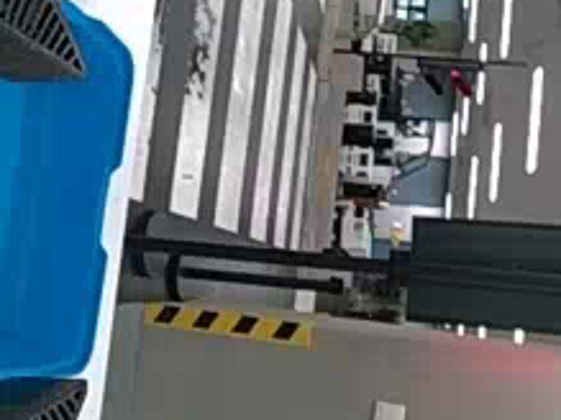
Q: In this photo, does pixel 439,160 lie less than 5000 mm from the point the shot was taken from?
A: No
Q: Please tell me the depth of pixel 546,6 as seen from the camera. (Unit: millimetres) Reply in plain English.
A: Relative to the camera, pixel 546,6 sits at a depth of 6640 mm.
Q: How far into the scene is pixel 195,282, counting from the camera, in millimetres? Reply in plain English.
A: Seen from the camera, pixel 195,282 lies at a depth of 3267 mm.
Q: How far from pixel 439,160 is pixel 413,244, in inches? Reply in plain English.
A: In the real scene, pixel 413,244 and pixel 439,160 are separated by 366.4 in, point to point.
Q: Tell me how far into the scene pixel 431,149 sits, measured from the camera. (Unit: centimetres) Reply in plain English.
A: The estimated depth of pixel 431,149 from the camera is 1061.3 cm.
